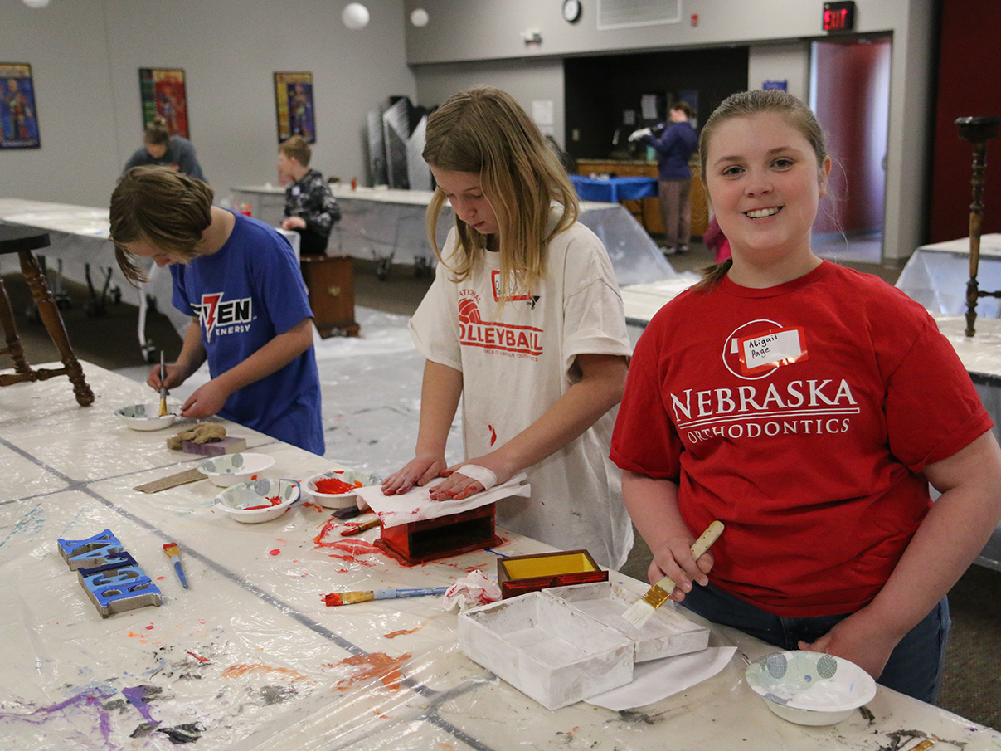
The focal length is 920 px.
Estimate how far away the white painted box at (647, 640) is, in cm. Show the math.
Opposite edges: (543, 591), (707, 646)
Actual span: about 20.9 cm
Apparent span = sqrt((707 - 543)^2 + (646 - 591)^2) = 173 px
Depth = focal length * actual span / apparent span = 920 * 20.9 / 173 = 111.1 cm
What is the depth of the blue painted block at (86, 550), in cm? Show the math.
Opposite edges: (60, 555), (121, 543)
Actual span: about 9.5 cm
Apparent span = sqrt((121 - 60)^2 + (555 - 543)^2) = 62 px
Depth = focal length * actual span / apparent span = 920 * 9.5 / 62 = 141.0 cm
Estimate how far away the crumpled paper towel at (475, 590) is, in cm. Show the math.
Opposite edges: (442, 605), (500, 589)
Actual span: about 7.9 cm
Apparent span = sqrt((500 - 442)^2 + (605 - 589)^2) = 60 px
Depth = focal length * actual span / apparent span = 920 * 7.9 / 60 = 121.1 cm
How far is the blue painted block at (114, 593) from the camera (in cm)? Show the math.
Opposite edges: (83, 589), (158, 589)
Actual span: about 10.5 cm
Apparent span = 158 - 83 = 75 px
Depth = focal length * actual span / apparent span = 920 * 10.5 / 75 = 128.8 cm
